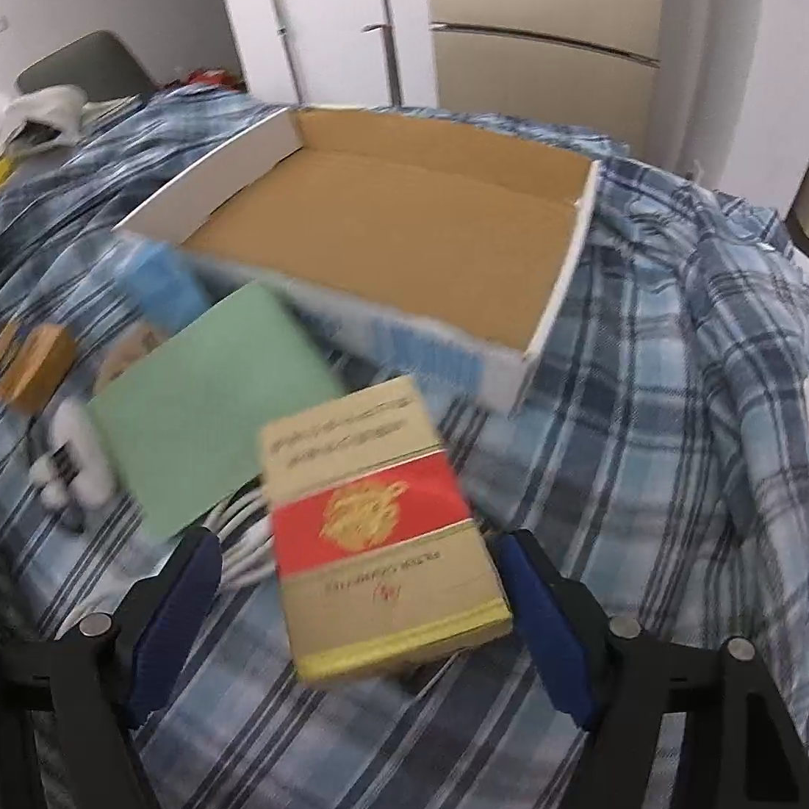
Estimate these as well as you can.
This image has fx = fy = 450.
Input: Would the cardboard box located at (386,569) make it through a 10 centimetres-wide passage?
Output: yep
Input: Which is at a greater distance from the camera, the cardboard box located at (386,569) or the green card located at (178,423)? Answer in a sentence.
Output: It's the green card.
